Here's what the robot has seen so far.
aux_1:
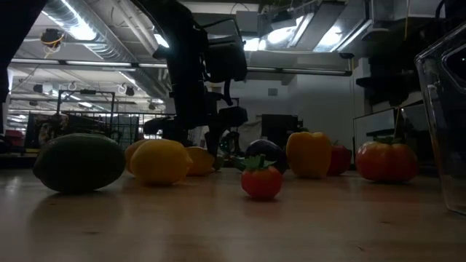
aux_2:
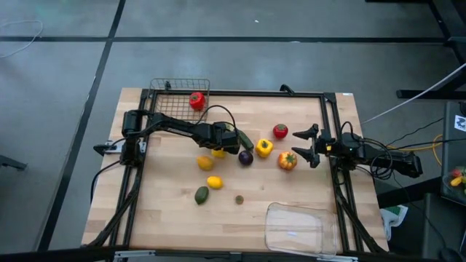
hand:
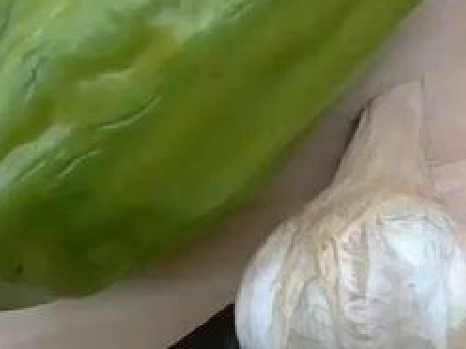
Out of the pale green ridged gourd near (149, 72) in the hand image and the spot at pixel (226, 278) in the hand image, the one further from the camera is the spot at pixel (226, 278) in the hand image.
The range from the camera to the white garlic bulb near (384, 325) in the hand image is 8.2 centimeters.
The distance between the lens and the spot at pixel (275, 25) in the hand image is 8.3 centimeters.
